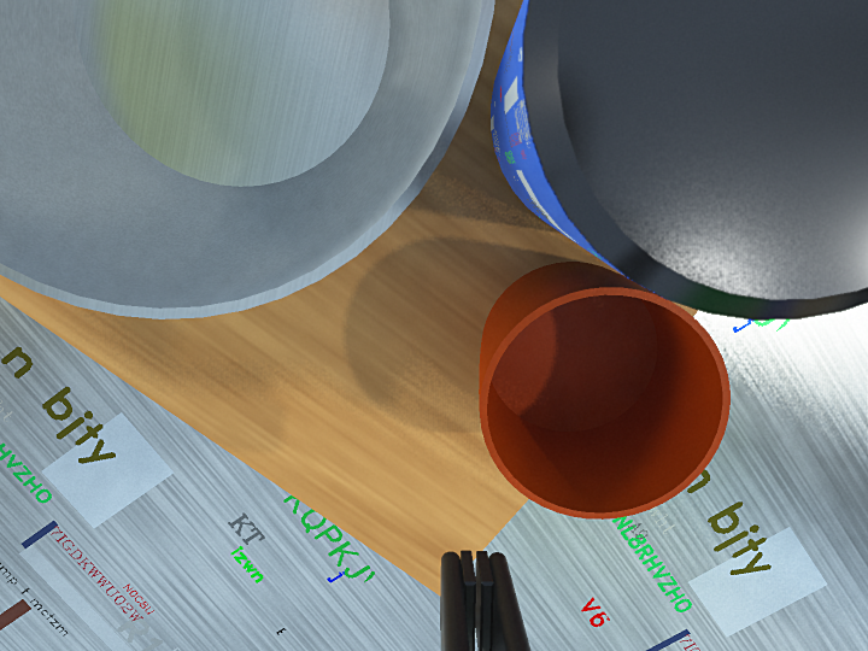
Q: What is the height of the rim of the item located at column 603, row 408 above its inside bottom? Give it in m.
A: 0.047 m
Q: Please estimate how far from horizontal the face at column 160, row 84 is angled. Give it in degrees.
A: 0 degrees
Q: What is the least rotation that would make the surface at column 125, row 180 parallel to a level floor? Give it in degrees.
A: 57 degrees
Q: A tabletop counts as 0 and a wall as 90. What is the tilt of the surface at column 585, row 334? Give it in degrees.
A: 0 degrees
